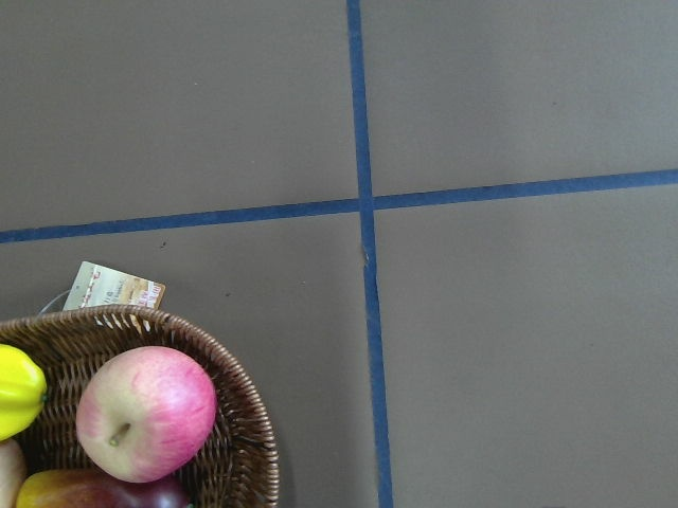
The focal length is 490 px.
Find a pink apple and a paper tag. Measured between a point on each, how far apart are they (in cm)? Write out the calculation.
Pink apple: at (146, 407), depth ≈ 28.6 cm
Paper tag: at (100, 285), depth ≈ 37.6 cm
Offset across the image ≈ 9.7 cm
Depth offset = 37.6 - 28.6 = 9.0 cm
Total distance = √(offset across the image² + depth offset²) = √(9.7² + 9.0²) = 13.2 cm
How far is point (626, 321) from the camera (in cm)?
33.9
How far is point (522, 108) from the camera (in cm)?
35.4
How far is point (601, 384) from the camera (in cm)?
33.9
